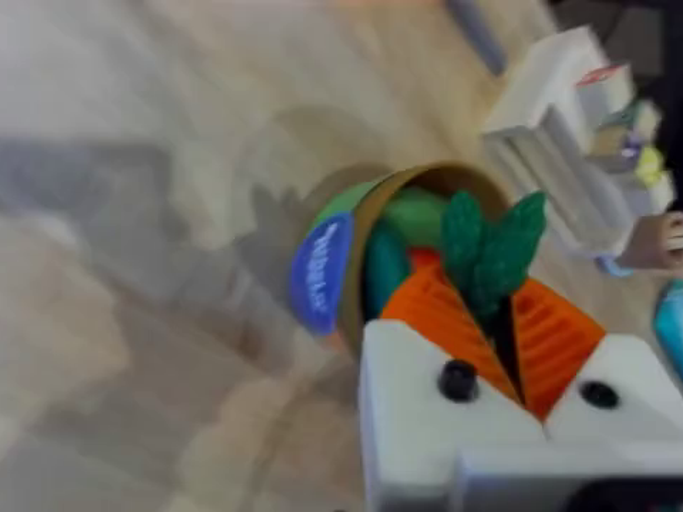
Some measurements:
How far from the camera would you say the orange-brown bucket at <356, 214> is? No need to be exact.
29 centimeters
